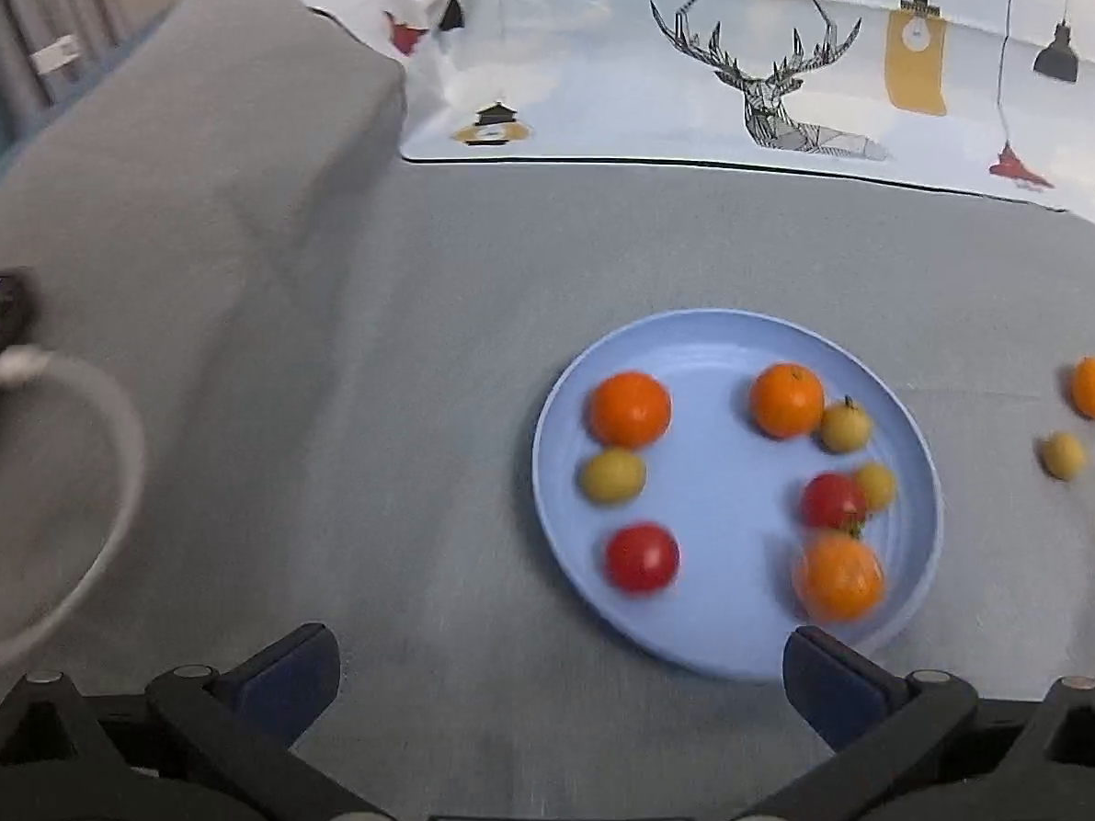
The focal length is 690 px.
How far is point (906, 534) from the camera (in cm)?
29.9
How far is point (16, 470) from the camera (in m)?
0.157
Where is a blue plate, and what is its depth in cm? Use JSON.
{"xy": [721, 488], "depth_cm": 32.2}
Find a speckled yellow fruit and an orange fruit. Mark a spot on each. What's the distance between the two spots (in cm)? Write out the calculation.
Speckled yellow fruit: at (1063, 455), depth ≈ 32.1 cm
Orange fruit: at (787, 402), depth ≈ 32.4 cm
Gap in the image plane ≈ 18.2 cm
Depth gap = 32.4 − 32.1 = 0.3 cm
Distance = √(gap in the image plane² + depth gap²) = √(18.2² + 0.3²) = 18.2 cm
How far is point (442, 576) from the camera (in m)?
0.297
